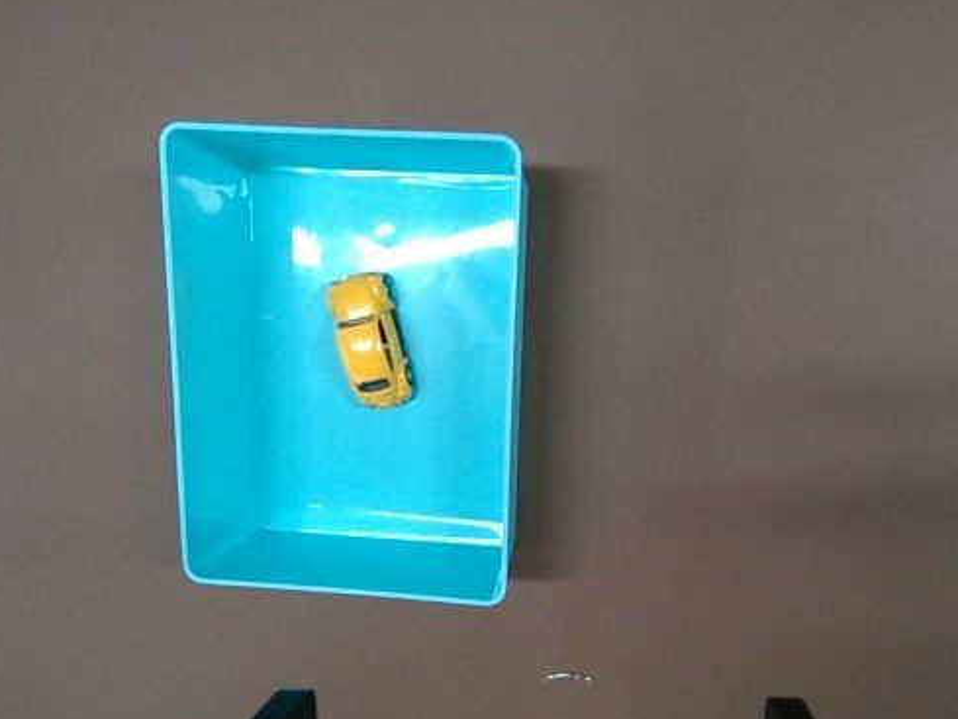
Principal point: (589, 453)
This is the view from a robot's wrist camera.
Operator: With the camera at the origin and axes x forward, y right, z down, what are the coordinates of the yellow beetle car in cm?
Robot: 58.7, -17.1, -8.9
